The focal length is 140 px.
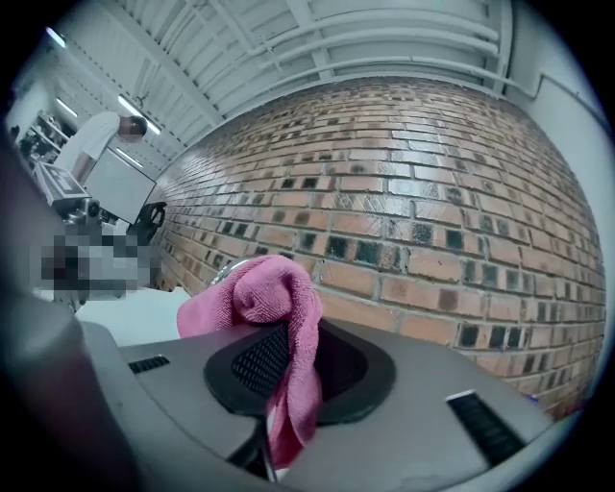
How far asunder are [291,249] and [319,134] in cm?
48.5

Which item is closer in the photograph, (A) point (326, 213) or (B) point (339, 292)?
(B) point (339, 292)

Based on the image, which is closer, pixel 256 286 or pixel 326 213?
pixel 256 286

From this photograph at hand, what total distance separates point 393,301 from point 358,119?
649mm

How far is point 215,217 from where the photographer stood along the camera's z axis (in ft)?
1.783

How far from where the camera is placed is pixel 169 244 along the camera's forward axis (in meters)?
0.676

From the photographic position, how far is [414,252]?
24.9 cm

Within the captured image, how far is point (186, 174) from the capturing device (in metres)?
1.063

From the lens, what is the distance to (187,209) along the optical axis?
28.15 inches

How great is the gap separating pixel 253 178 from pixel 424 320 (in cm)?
67.6

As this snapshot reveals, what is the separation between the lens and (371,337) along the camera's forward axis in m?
0.066

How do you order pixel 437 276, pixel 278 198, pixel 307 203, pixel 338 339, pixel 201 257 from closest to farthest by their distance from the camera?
pixel 338 339 < pixel 437 276 < pixel 307 203 < pixel 278 198 < pixel 201 257

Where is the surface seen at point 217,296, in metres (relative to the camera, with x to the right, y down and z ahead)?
(-0.064, 0.039, 0.095)

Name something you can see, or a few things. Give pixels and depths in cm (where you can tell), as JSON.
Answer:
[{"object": "person", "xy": [101, 135]}, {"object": "cloth", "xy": [275, 307], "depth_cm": 8.6}]

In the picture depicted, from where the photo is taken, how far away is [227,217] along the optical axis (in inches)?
20.02

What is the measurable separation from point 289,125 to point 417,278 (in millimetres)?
831

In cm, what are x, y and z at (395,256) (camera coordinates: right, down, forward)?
(18.4, 2.3, 26.2)

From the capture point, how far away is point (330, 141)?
0.456 m
